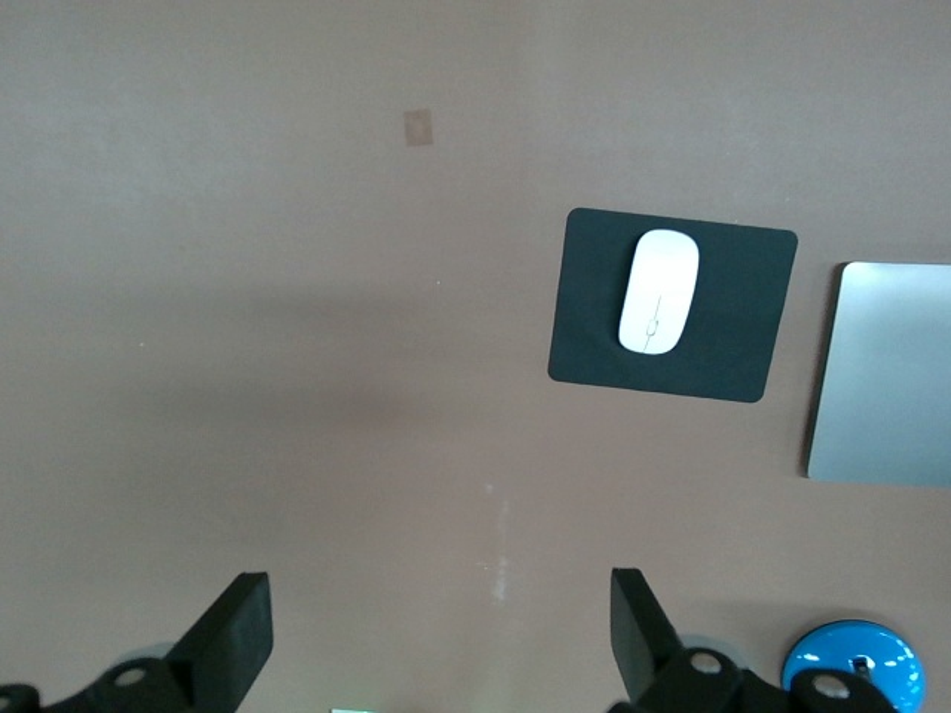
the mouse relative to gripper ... right by 0.171 metres, up by 0.102 metres, forward by 0.357 metres
